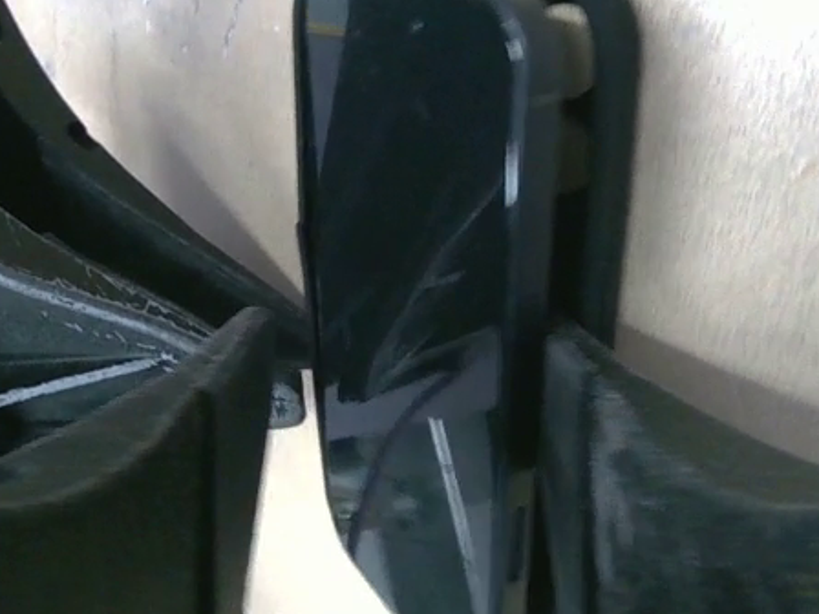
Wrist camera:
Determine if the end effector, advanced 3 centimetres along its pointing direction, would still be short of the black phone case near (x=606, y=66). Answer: No
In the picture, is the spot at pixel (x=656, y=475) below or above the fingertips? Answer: Below.
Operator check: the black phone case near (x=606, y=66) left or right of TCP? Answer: Right.
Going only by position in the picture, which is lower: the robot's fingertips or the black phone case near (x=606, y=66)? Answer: The robot's fingertips.
